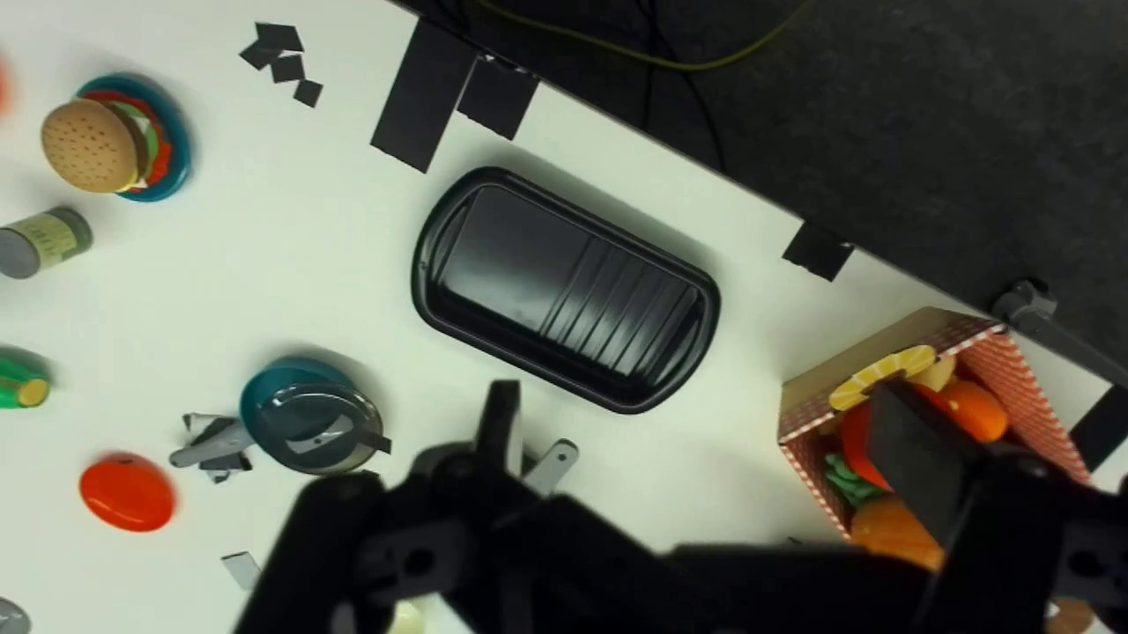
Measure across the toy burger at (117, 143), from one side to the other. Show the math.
Real span: about 9.7 cm
Opposite edges: (107, 192), (131, 76)
Apparent span = sqrt((131 - 107)^2 + (192 - 76)^2) = 118 px
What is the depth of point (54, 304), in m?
0.601
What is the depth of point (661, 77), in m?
1.247
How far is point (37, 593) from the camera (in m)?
0.768
